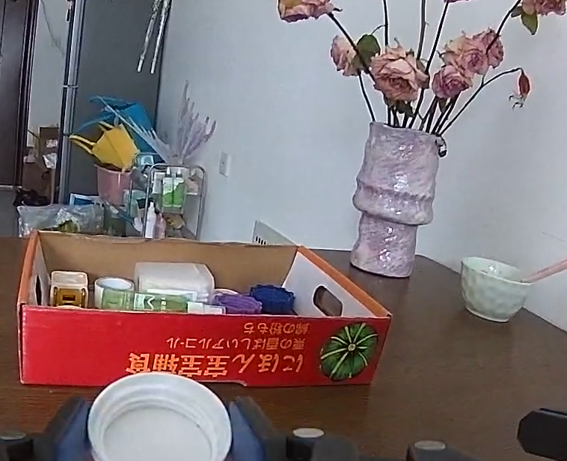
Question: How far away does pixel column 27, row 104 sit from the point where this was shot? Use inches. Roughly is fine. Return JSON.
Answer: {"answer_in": 171}

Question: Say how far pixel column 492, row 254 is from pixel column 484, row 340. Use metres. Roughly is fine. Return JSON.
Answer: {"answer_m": 0.31}

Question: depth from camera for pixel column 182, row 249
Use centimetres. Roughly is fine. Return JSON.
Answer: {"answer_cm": 63}

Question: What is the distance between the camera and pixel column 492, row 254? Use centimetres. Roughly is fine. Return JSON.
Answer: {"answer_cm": 94}

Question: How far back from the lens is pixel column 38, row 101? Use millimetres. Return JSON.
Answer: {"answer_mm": 4376}

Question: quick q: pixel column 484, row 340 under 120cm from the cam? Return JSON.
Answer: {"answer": true}

